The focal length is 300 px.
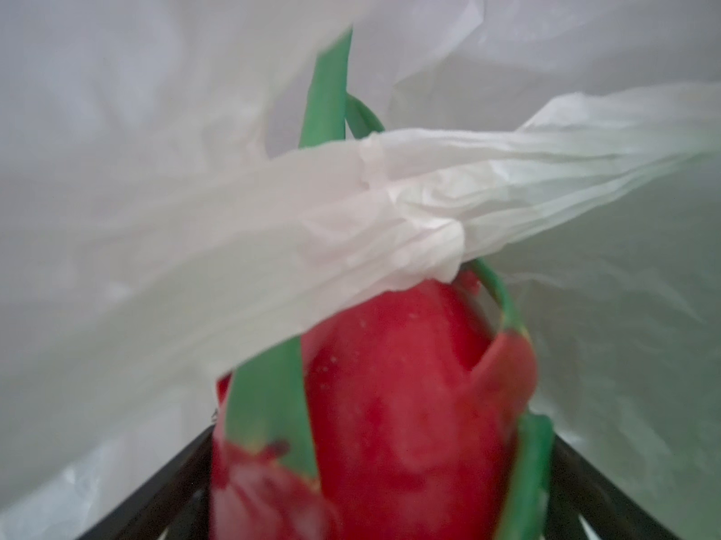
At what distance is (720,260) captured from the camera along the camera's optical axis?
0.292ft

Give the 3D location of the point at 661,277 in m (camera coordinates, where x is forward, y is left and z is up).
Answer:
(0.097, -0.103, -0.002)

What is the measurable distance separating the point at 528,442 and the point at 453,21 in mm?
161

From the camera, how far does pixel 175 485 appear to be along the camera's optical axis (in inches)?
2.90

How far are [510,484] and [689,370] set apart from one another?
0.08 metres

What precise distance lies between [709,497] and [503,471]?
8.3cm

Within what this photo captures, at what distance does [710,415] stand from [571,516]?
6.1 centimetres

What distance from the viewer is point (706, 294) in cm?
9.1

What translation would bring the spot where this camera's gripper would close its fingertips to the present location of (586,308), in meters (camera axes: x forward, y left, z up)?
(0.014, -0.080, 0.036)

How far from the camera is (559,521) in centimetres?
7.7

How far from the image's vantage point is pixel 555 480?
7.6cm

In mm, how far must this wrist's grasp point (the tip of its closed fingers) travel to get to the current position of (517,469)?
41

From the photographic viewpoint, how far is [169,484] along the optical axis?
72 millimetres

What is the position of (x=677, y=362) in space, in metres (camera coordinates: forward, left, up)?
(0.095, -0.106, -0.029)

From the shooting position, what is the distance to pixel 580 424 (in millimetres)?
108

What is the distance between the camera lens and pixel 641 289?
10.0 cm

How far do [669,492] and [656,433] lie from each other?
17mm

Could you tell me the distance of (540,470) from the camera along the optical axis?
0.07 meters

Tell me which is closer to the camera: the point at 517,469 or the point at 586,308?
the point at 517,469

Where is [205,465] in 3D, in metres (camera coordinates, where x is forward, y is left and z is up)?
(0.084, 0.041, -0.049)
